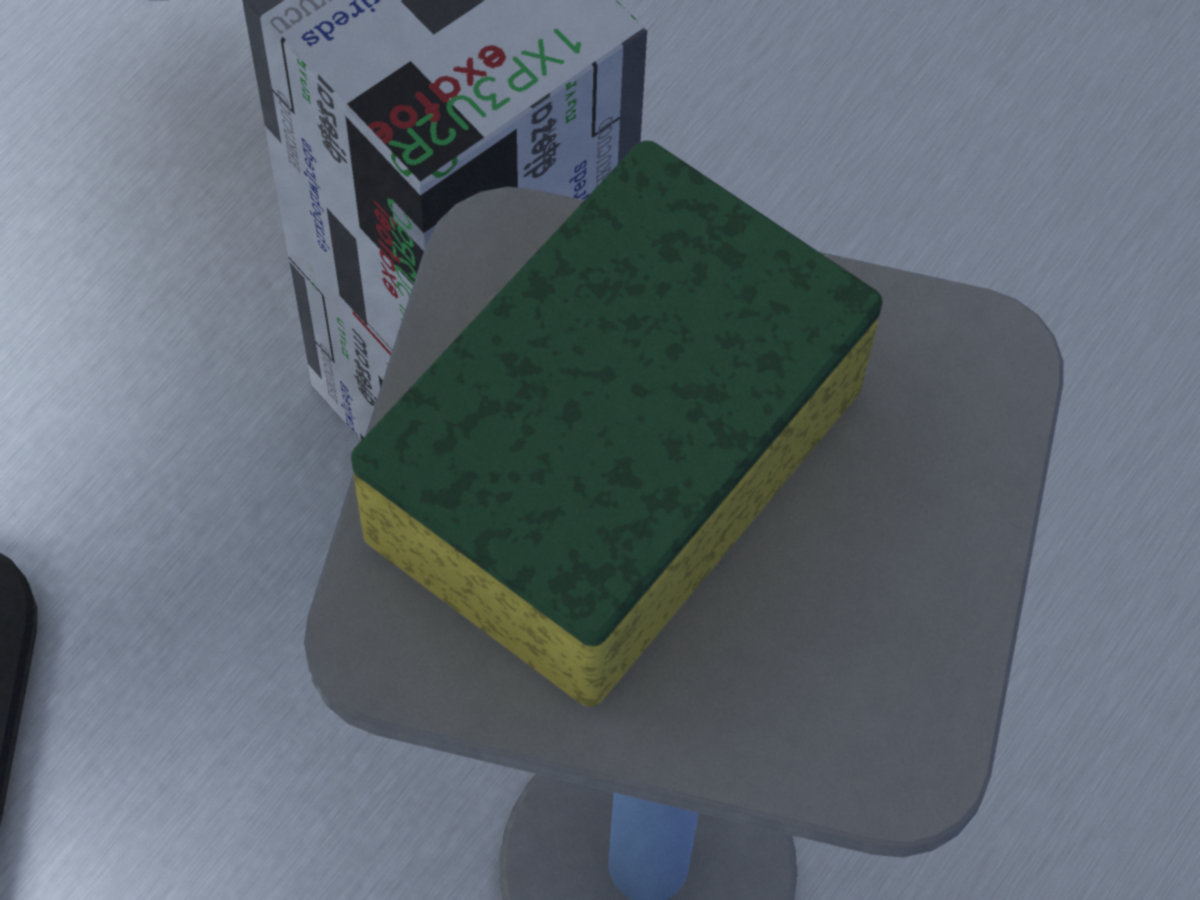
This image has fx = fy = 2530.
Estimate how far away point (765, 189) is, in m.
0.851
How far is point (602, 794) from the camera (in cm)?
74.9
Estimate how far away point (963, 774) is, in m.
0.485
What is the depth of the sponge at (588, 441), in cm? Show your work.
Physical size: about 9.8 cm
Edge pixels: (451, 606), (773, 221)
Apparent size = sqrt((773 - 451)^2 + (606 - 221)^2) = 502 px
Distance = focal length * physical size / apparent size = 2530 * 9.8 / 502 = 49.4 cm
